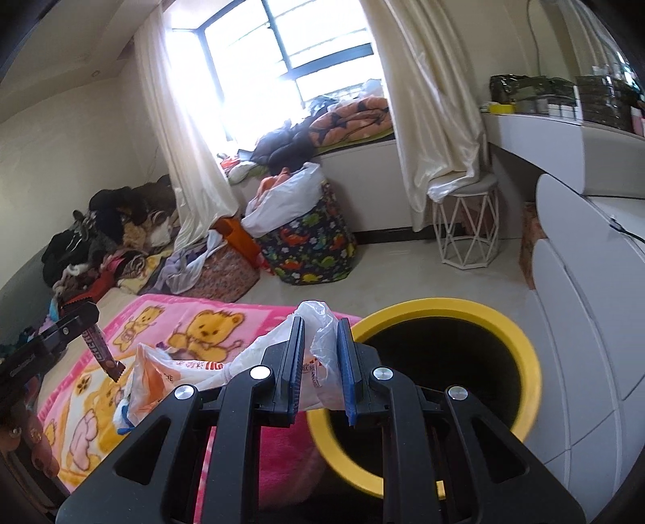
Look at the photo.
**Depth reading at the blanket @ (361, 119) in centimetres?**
120.0

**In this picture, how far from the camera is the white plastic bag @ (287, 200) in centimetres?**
114.6

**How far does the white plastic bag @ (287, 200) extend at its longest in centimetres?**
49.7

